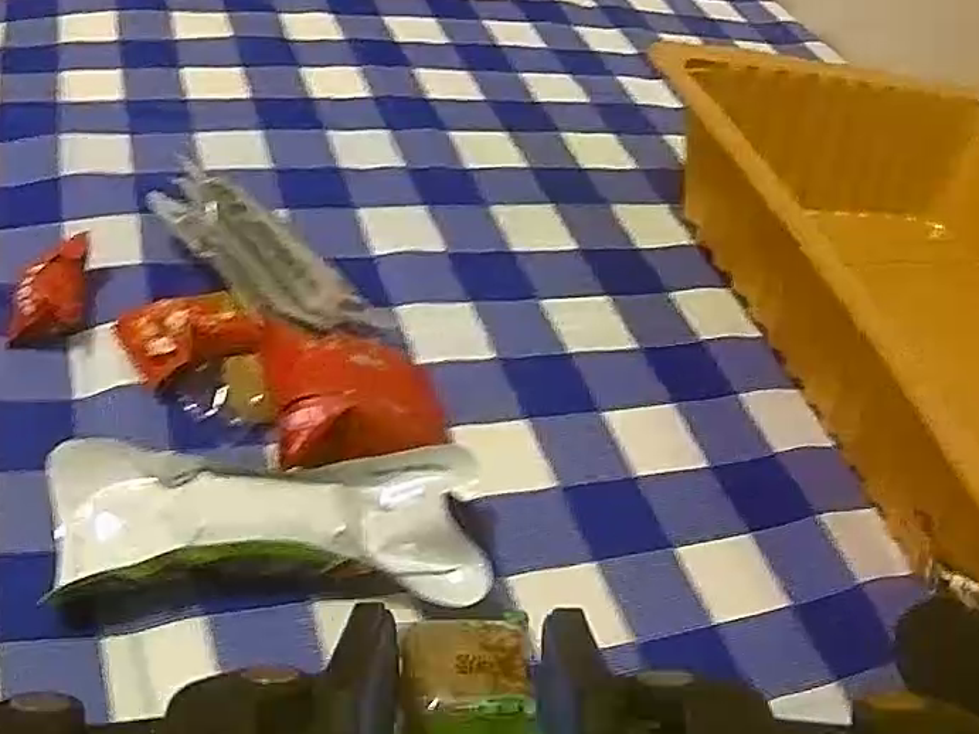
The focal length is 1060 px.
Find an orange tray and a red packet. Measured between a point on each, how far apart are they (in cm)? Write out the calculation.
Orange tray: at (923, 265), depth: about 46.7 cm
Red packet: at (347, 400), depth: about 28.0 cm
Offset across the image: about 25.3 cm
Depth offset = 46.7 - 28.0 = 18.7 cm
Total distance = sqrt(offset across the image^2 + depth offset^2) = sqrt(25.3^2 + 18.7^2) = 31.5 cm
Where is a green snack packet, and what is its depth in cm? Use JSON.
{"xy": [466, 731], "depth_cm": 13.3}
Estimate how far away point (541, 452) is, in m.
0.327
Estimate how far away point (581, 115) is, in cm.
49.4
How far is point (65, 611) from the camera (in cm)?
25.2
